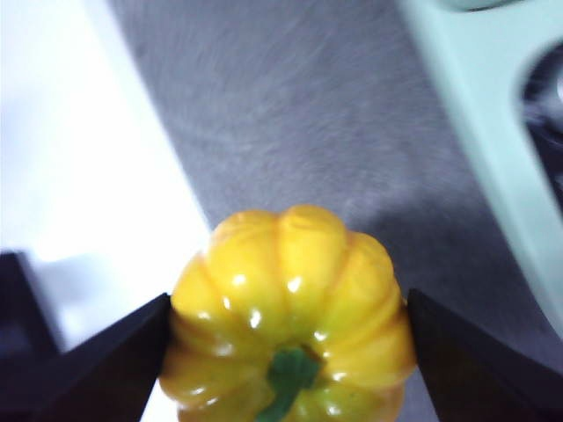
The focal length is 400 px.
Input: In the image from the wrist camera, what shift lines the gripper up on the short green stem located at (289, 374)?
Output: 0.1 cm left, 0.2 cm down.
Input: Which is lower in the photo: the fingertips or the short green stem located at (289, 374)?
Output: The short green stem located at (289, 374).
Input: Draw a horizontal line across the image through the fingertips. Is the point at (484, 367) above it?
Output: No.
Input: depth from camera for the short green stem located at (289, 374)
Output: 9.9 cm.
